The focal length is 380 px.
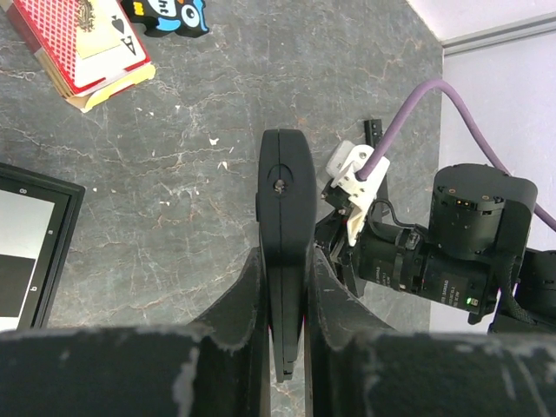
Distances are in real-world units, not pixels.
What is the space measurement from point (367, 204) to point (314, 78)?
0.245 m

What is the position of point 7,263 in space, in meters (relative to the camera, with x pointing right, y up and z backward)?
(-0.157, -0.032, -0.224)

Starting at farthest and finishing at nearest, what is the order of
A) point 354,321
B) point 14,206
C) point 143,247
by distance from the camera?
1. point 143,247
2. point 14,206
3. point 354,321

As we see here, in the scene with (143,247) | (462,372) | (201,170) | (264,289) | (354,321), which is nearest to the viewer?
(462,372)

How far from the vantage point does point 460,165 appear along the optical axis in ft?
0.899

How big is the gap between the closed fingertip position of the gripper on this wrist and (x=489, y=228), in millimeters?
178

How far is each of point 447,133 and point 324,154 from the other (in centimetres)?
47.4

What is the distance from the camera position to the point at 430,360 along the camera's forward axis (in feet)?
0.105

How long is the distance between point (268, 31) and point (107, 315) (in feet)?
1.051

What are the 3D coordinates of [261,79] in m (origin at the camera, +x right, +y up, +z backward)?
(-0.018, 0.137, -0.401)

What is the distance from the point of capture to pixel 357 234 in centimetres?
31.5

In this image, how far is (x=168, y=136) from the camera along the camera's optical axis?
0.322m

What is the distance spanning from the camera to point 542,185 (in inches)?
27.57

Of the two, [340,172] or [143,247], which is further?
[143,247]

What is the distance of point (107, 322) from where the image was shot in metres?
0.287

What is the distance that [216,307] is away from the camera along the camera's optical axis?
89 millimetres

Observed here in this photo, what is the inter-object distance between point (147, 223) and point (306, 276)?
0.234m

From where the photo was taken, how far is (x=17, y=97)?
24.4cm

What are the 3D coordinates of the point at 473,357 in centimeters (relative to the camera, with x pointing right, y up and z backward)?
(1.7, -1.3, -3.2)

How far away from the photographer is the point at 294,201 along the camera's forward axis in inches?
3.69

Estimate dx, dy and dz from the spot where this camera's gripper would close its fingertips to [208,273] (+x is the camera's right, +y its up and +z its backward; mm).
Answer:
(-69, -42, -206)

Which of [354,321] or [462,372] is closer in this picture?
[462,372]

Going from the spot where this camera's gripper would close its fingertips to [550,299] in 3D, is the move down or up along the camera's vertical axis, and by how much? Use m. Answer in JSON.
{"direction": "down", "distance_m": 0.045}

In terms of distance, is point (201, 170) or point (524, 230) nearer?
point (524, 230)

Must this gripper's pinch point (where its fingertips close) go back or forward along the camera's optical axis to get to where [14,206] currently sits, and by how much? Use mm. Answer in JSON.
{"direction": "forward", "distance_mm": 76}

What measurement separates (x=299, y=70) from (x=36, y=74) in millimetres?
279

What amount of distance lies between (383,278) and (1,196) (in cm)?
28.2
